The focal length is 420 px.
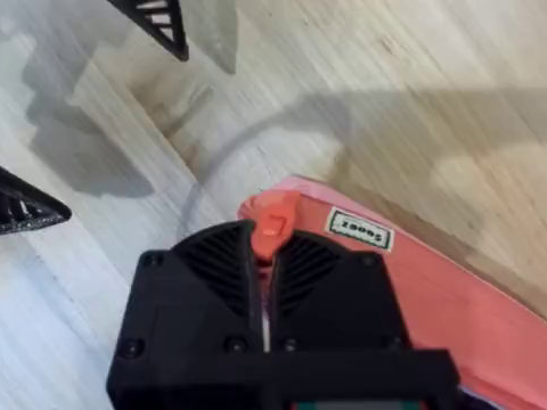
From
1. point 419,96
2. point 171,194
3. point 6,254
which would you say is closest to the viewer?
point 419,96

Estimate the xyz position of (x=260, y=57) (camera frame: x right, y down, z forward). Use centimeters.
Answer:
(-0.8, -9.3, 26.2)

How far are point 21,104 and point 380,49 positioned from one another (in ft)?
0.816

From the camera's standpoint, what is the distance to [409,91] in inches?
9.97

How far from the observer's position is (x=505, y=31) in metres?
0.240

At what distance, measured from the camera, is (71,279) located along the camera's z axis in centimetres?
31.0

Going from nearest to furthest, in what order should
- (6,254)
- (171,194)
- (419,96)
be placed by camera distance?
(419,96) < (171,194) < (6,254)

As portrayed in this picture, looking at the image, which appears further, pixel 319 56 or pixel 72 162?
pixel 72 162

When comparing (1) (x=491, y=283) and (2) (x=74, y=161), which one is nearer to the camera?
(1) (x=491, y=283)

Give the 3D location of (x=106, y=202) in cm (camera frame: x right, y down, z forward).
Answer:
(-12.0, -0.2, 29.5)

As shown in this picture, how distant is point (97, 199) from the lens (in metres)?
0.296

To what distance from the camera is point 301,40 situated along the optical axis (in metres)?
0.257

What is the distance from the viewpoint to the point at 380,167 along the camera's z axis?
0.263 m

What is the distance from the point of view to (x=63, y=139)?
0.291 meters

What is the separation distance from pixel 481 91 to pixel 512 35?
34mm

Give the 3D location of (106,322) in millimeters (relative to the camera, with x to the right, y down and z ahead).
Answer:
(-126, 89, 312)

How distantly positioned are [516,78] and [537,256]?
108 mm

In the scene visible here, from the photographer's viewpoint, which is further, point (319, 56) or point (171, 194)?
point (171, 194)

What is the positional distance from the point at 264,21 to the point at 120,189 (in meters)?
0.150

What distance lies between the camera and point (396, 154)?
0.261 metres

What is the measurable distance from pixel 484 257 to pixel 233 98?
18.7cm

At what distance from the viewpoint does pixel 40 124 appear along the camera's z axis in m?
0.292

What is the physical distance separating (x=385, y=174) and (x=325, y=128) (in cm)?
4.8
